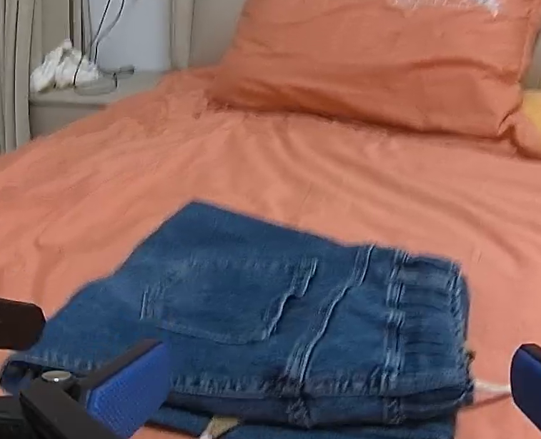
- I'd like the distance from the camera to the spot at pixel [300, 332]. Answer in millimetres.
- 360 mm
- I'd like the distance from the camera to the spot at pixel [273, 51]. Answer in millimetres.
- 1039 mm
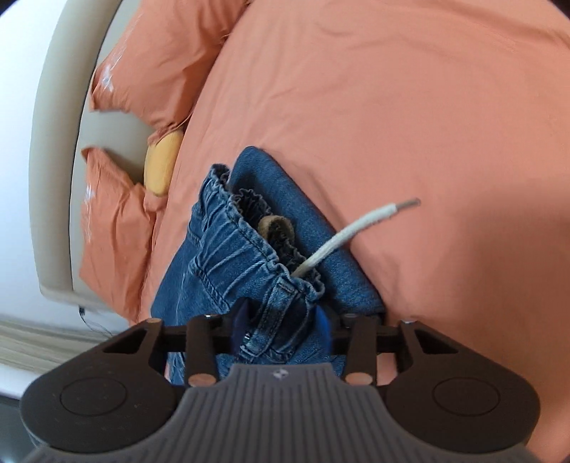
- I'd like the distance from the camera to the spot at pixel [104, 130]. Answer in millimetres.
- 658 mm
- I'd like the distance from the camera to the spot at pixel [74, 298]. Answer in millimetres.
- 1178 mm
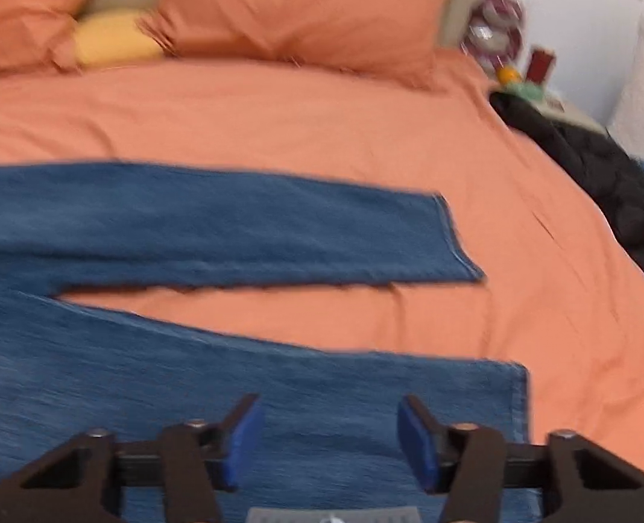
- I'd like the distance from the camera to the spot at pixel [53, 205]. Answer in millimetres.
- 448 mm
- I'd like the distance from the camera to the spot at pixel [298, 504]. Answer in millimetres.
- 263 mm
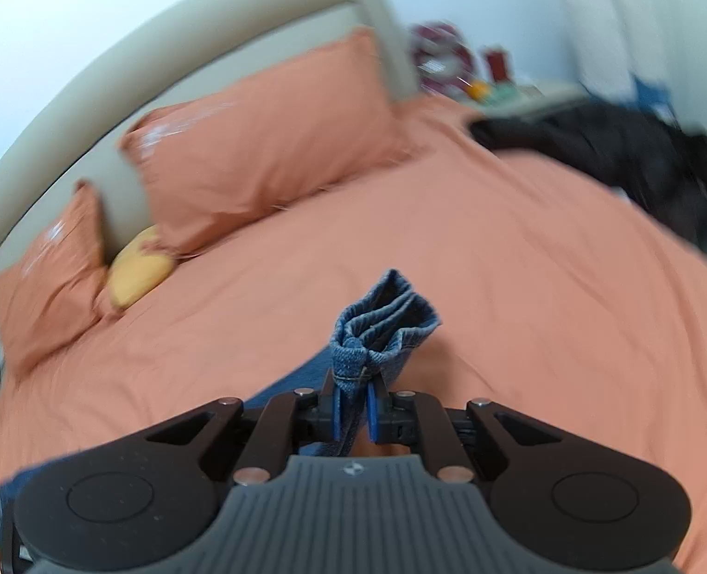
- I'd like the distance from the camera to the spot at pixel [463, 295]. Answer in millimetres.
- 362 mm
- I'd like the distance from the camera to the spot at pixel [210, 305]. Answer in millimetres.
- 526 mm
